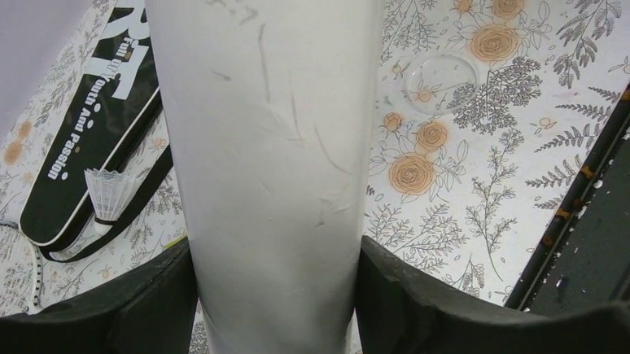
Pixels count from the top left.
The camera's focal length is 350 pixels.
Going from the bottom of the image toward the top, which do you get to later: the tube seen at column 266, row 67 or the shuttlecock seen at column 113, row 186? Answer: the tube
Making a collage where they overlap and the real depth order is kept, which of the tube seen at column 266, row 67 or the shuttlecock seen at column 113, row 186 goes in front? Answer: the tube
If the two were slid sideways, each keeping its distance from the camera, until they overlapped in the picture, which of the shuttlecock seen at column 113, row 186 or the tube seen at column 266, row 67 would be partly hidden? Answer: the shuttlecock
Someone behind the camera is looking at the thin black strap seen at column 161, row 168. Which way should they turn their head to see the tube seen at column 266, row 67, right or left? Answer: right
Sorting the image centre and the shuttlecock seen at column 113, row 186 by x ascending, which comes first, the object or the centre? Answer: the object
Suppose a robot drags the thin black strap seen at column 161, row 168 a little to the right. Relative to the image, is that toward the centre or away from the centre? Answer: toward the centre
